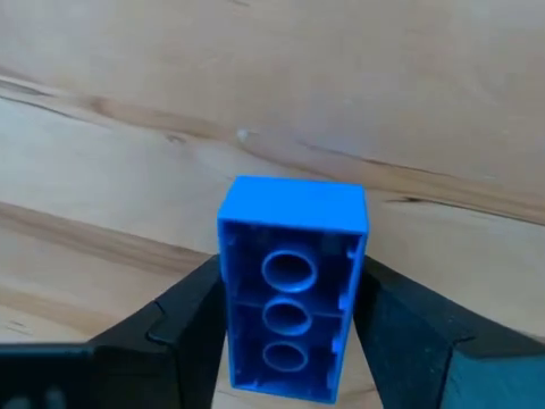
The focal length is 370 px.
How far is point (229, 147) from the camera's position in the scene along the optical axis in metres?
0.092

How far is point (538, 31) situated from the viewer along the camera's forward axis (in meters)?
0.071

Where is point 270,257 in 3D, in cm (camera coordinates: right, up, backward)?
(0.0, -1.2, -8.1)

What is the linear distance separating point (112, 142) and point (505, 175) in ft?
0.321

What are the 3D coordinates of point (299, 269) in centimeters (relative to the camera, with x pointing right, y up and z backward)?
(0.6, -1.5, -8.7)

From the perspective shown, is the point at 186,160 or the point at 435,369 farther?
the point at 186,160

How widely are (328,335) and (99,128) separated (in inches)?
3.12

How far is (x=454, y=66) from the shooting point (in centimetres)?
7.6

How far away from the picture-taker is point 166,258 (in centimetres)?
11.6

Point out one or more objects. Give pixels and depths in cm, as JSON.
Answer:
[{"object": "blue block", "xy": [290, 288], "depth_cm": 8.4}]

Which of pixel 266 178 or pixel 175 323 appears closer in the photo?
pixel 175 323

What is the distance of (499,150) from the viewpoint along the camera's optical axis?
3.34 inches

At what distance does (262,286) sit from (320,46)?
0.182 ft

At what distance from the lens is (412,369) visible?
73 millimetres

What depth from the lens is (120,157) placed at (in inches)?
3.85

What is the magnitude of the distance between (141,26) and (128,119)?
23mm

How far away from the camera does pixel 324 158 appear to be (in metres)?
0.091
